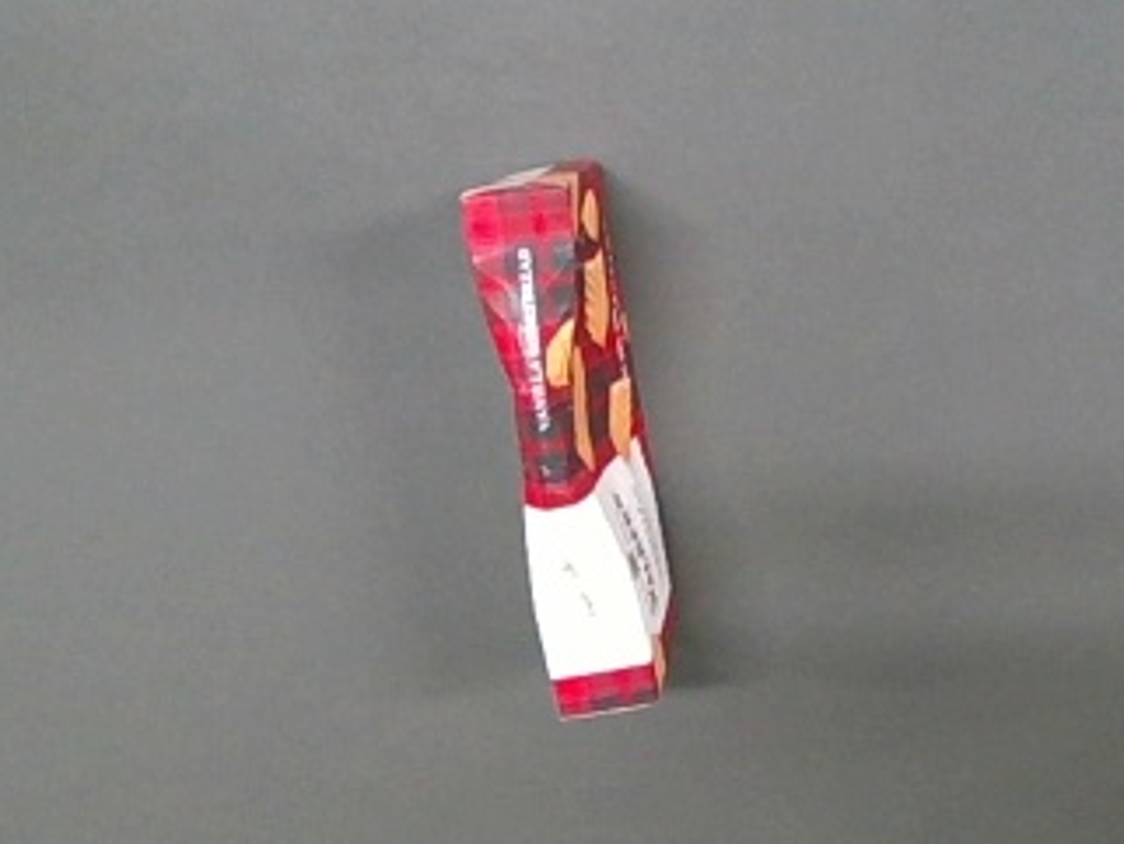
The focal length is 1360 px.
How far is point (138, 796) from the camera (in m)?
0.671
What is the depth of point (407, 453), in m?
0.627
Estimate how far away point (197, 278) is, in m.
0.610
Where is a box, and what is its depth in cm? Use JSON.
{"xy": [572, 443], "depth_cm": 52.6}
